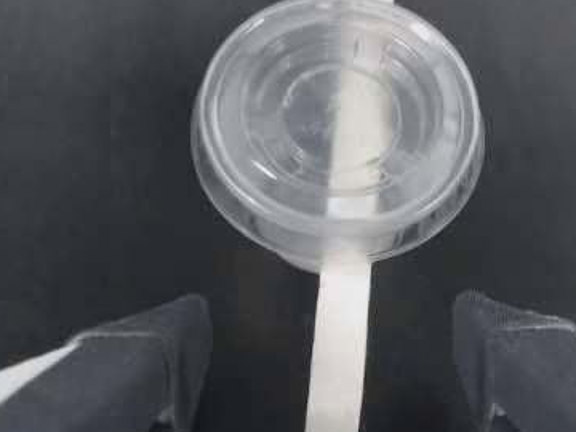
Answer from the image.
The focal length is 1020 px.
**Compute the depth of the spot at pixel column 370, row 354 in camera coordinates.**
Roughly 174 mm.

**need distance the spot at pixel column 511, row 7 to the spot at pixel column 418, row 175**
Around 54 mm, point to point.

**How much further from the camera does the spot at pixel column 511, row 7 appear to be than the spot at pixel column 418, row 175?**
Around 33 mm, I think.

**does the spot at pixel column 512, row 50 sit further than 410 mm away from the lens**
No.

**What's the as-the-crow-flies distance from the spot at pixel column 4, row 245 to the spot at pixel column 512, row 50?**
Best guess: 104 mm.

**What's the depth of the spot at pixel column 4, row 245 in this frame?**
It's about 181 mm away.

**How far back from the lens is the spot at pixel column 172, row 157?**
I'd estimate 190 mm.

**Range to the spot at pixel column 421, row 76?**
The spot at pixel column 421, row 76 sits about 183 mm away.

